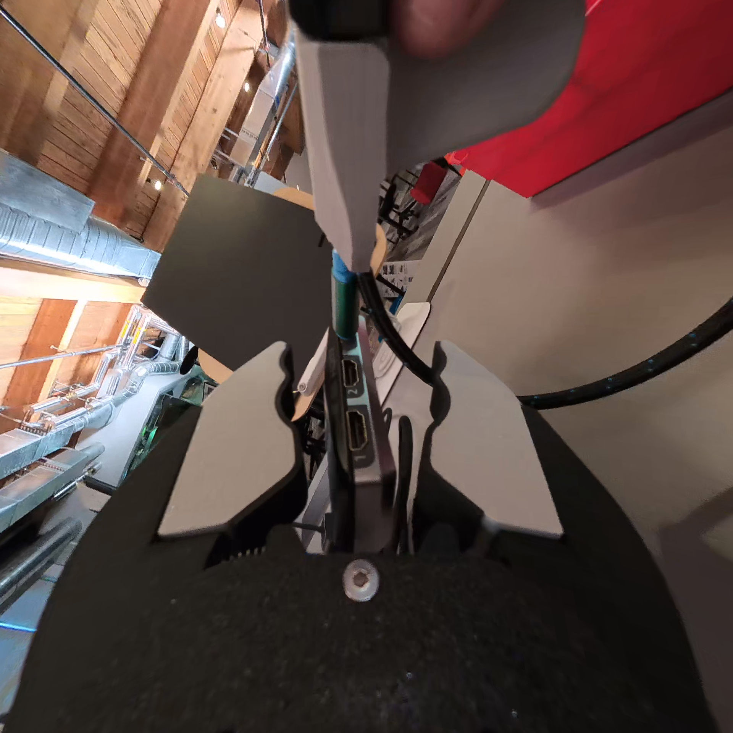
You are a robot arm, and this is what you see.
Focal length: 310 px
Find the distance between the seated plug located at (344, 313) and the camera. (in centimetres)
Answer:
Maybe 11.7 centimetres.
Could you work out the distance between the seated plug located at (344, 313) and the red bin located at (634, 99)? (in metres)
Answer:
Just about 0.271 metres.
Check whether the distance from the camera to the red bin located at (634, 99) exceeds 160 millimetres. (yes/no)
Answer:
yes
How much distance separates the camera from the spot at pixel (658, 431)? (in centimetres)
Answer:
The camera is 14.8 centimetres from the spot at pixel (658, 431).
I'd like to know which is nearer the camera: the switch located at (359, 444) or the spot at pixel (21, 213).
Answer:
The switch located at (359, 444) is the nearer one.
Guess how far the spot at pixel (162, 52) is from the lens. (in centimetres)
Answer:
About 320.5 centimetres from the camera.
